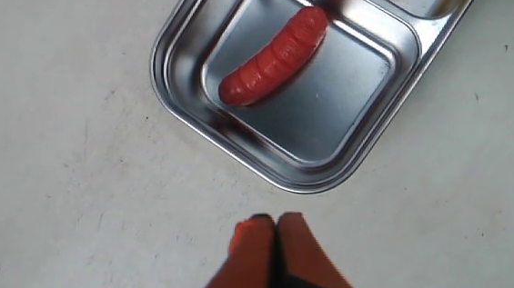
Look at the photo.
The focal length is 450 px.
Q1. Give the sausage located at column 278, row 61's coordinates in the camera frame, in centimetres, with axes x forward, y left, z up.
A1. 30.4, -0.5, 4.6

